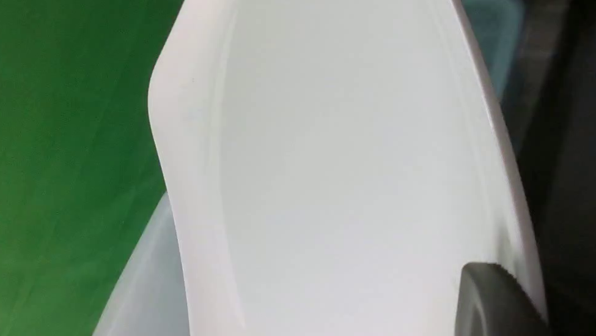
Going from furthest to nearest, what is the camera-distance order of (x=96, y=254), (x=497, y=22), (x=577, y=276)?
(x=96, y=254)
(x=497, y=22)
(x=577, y=276)

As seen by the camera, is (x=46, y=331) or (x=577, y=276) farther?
(x=46, y=331)

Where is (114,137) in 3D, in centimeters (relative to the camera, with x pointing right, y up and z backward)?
(-17.7, 3.0, -53.7)

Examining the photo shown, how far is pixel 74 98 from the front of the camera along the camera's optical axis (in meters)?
0.506

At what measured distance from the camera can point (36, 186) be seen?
19.85 inches

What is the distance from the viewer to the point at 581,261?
1.313ft

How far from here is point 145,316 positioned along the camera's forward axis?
0.539m

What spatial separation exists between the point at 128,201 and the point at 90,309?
11.5 cm

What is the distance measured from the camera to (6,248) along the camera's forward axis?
0.502 meters

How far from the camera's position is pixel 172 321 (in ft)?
1.826

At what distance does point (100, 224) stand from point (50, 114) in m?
0.120

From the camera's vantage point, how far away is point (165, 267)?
0.535 metres

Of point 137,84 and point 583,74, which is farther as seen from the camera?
point 137,84

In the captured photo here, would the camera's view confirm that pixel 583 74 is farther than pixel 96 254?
No

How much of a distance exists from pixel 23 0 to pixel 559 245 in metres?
0.470

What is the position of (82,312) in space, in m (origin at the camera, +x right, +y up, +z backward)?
(-0.215, -0.144, -0.561)

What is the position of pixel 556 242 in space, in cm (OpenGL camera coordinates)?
(19.5, -5.6, -41.7)

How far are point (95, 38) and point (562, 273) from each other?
43.8cm

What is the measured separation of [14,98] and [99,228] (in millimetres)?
147

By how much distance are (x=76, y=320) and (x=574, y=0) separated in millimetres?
555

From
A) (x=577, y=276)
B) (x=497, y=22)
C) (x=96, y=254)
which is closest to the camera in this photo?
(x=577, y=276)

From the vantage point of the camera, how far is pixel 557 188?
0.431 meters

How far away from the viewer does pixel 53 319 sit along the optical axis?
1.791 ft
